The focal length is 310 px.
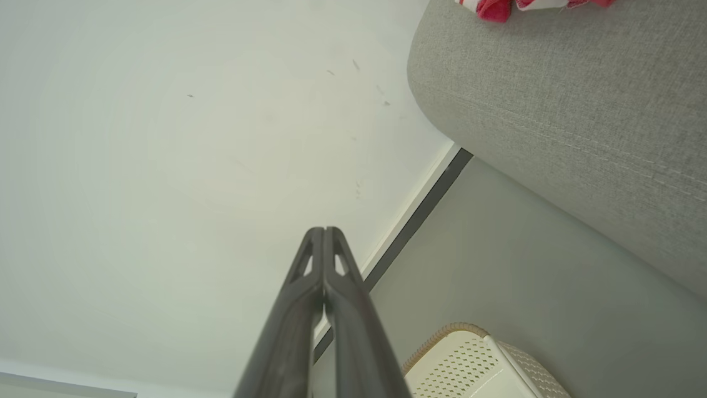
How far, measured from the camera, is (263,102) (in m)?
0.572

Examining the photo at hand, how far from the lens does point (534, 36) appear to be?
9.25 inches

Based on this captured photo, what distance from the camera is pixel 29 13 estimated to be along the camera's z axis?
1.411 feet

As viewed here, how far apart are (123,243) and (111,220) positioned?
6.3cm

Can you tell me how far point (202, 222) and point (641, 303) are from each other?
2.514ft

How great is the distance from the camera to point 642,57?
16.7 cm

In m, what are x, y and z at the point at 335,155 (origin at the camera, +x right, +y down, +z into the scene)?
(-0.042, -0.091, 0.653)

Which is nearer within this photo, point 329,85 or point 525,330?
point 525,330

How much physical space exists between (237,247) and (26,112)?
1.485ft

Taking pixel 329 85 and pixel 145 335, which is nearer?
pixel 329 85

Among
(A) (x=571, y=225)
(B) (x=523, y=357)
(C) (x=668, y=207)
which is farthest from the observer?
(A) (x=571, y=225)

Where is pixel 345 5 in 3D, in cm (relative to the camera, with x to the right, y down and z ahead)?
(-1.5, -32.0, 53.1)

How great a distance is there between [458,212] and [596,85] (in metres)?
0.554

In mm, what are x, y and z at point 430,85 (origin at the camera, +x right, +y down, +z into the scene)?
(92, -138, 392)

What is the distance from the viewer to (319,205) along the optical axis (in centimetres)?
70.1

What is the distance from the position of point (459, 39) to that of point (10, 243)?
0.923m

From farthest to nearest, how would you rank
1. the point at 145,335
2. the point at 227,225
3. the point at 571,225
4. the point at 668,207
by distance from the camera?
the point at 145,335, the point at 227,225, the point at 571,225, the point at 668,207

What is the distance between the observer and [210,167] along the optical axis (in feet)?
1.994

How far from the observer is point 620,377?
1.221ft

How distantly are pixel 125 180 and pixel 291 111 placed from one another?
0.360 metres

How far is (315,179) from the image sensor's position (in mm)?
669

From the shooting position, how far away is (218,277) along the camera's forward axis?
29.18 inches

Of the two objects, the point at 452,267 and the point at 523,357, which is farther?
the point at 452,267
